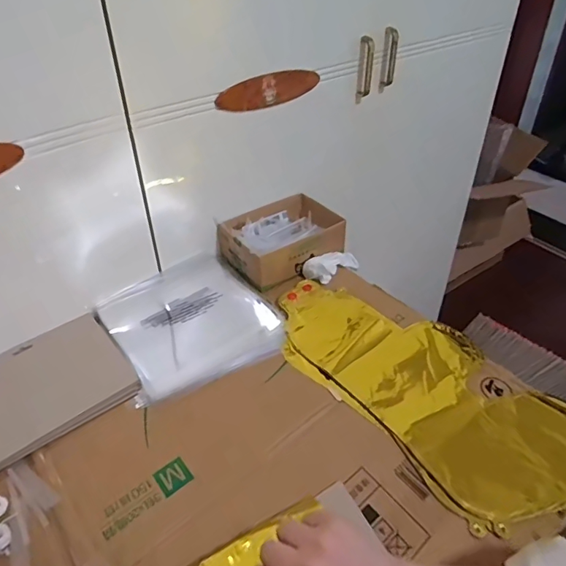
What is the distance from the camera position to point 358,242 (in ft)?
5.176

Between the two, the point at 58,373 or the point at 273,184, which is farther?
the point at 273,184

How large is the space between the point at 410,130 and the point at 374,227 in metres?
0.362

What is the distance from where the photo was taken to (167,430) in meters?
0.556

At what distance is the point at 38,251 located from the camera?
0.628 metres

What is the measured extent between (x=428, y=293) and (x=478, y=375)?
967mm

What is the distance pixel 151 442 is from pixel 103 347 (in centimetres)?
16.8

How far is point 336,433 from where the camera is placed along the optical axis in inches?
22.06

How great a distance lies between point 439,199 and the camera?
1390 millimetres

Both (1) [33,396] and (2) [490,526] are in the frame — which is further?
(1) [33,396]

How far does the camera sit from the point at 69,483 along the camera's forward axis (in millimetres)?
512

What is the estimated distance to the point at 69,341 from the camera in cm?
65.4

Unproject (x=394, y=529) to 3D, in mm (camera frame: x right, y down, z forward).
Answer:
(112, 243, 487)

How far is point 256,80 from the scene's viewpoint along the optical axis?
26.59 inches

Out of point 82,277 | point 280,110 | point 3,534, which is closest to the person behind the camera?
point 3,534

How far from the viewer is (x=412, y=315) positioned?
71.2 centimetres

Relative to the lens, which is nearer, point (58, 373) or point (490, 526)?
point (490, 526)

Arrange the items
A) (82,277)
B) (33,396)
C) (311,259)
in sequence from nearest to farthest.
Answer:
1. (33,396)
2. (82,277)
3. (311,259)

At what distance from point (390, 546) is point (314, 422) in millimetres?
149

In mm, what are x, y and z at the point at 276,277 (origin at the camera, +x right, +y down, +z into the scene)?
(-10, -11, 742)

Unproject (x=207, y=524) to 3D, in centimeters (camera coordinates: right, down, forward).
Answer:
(-7.6, 24.0, 49.0)

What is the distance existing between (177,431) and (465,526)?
1.051 feet

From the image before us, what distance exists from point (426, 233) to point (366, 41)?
2.697ft
